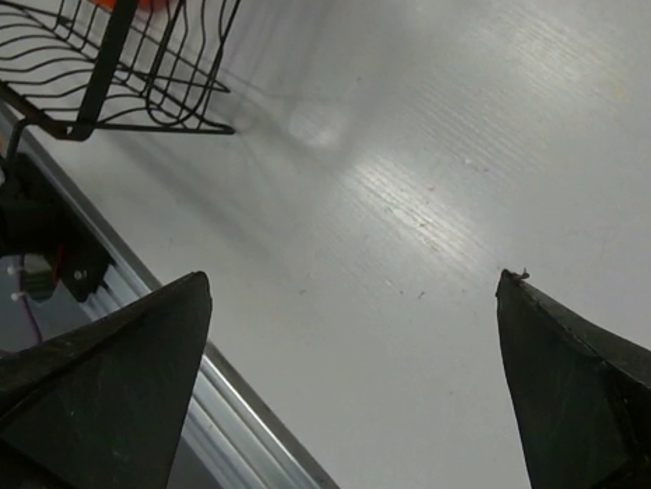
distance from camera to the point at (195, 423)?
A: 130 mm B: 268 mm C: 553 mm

C

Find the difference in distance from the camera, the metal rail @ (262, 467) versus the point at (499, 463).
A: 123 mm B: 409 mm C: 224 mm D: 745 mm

A

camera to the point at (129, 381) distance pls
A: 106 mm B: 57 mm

A

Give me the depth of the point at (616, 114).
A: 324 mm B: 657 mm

A

